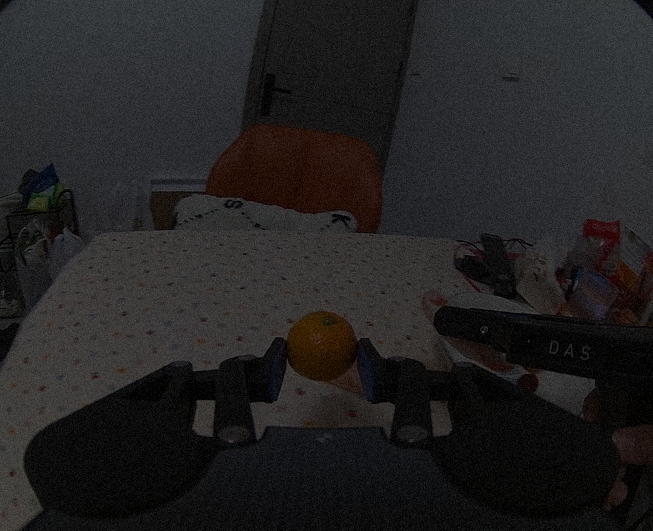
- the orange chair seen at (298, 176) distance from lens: 32.0 inches
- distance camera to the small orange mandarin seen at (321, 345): 5.4 inches
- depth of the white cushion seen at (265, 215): 28.7 inches
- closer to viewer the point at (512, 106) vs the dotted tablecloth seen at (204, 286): the dotted tablecloth seen at (204, 286)
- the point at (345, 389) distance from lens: 9.5 inches
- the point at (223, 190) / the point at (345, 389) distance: 26.3 inches
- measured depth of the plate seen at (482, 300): 13.5 inches
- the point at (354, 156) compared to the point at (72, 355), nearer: the point at (72, 355)
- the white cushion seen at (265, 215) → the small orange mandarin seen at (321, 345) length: 24.9 inches
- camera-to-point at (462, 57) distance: 41.2 inches
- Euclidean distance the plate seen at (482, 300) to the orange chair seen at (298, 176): 24.4 inches
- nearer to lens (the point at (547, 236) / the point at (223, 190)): the point at (547, 236)
